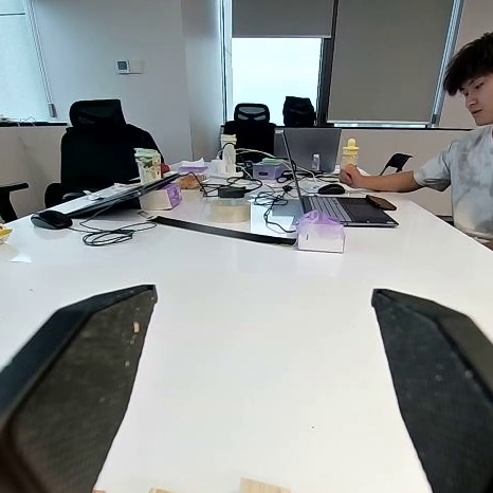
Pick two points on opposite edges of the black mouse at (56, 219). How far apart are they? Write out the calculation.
Real size ~ 9.0 cm
Opposite edges: (31, 219), (71, 219)
Size in pixels = 71 - 31 = 40 px
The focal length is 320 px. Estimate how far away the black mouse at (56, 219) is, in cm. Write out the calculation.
Depth = focal length * real size / size in pixels = 320 * 9.0 / 40 = 72.0 cm
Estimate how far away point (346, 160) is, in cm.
125.4
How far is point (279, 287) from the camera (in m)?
0.508
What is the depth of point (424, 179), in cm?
110.2
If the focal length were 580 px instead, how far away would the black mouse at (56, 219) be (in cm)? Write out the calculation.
Depth = focal length * real size / size in pixels = 580 * 9.0 / 40 = 130.5 cm
